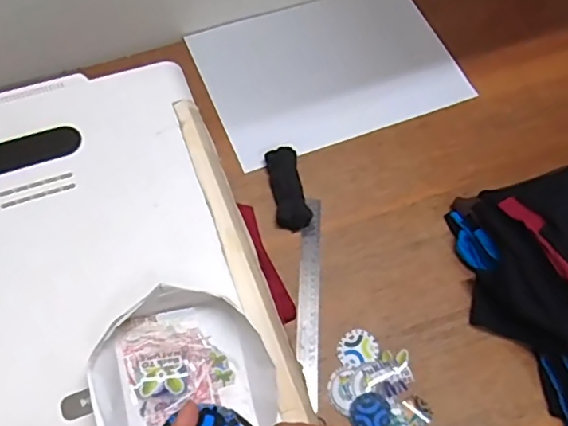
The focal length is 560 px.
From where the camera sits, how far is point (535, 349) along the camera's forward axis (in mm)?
739

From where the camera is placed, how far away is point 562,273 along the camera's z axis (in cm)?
67.5

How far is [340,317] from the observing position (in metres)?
0.765

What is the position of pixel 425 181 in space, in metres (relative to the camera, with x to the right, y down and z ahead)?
(0.215, -0.048, 0.861)

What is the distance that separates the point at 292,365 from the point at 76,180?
32.2 centimetres

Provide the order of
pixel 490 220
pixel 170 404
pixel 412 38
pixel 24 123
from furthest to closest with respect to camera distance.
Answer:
pixel 412 38
pixel 490 220
pixel 24 123
pixel 170 404

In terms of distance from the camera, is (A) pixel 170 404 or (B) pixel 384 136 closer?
(A) pixel 170 404

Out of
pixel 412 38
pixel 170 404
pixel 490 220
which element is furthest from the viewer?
pixel 412 38

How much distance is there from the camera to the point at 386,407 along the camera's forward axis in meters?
0.712

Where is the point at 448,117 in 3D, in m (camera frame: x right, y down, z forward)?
(0.269, -0.156, 0.923)

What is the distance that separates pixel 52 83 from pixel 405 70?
0.613 metres

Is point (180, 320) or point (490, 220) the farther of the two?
point (490, 220)

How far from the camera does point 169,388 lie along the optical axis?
0.537 meters

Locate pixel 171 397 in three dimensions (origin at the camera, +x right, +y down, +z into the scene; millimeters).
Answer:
(-108, 178, 537)

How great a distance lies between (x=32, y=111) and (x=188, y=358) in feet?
1.192

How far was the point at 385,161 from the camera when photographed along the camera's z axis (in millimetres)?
871

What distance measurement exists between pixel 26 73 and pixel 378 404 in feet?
3.080

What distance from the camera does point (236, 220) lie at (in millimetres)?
646

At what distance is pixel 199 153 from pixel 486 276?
1.383ft

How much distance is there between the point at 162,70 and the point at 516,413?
0.637 metres

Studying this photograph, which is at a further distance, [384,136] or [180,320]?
[384,136]

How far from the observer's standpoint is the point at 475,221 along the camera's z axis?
0.776 meters

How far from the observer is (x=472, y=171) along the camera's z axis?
0.875 metres
